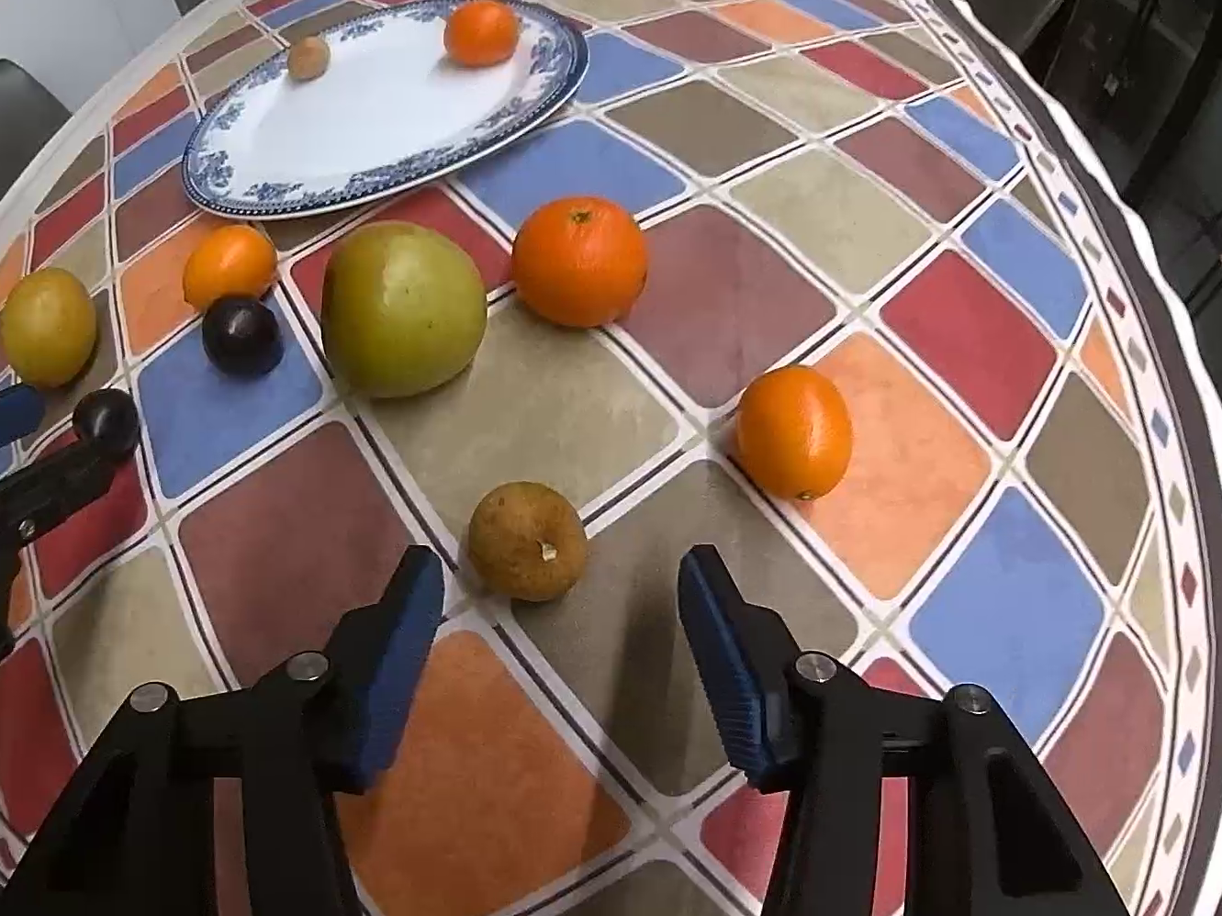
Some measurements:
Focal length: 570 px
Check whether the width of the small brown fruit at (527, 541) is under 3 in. Yep.
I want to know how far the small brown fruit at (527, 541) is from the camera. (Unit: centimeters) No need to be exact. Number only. 12
